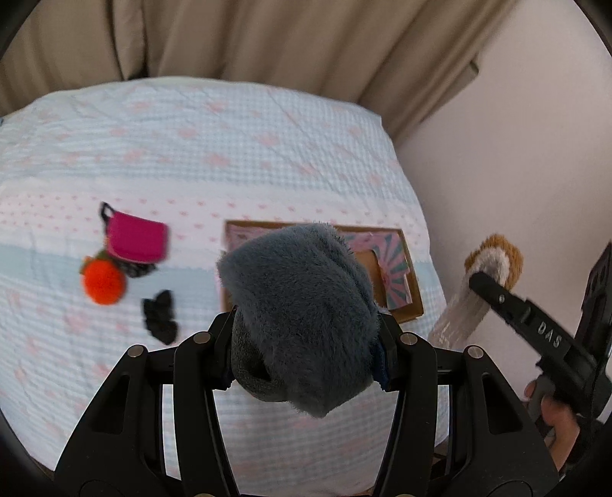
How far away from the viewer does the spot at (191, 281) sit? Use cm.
Depth: 35.7 centimeters.
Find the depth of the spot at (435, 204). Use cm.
Looks like 75.2 centimeters.
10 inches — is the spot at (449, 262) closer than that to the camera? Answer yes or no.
no
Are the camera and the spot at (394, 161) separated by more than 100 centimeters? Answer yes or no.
no
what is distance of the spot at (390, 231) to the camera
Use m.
The spot at (390, 231) sits about 0.418 meters away.
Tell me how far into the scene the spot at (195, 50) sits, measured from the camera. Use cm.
Roughly 48.8 centimeters from the viewpoint.
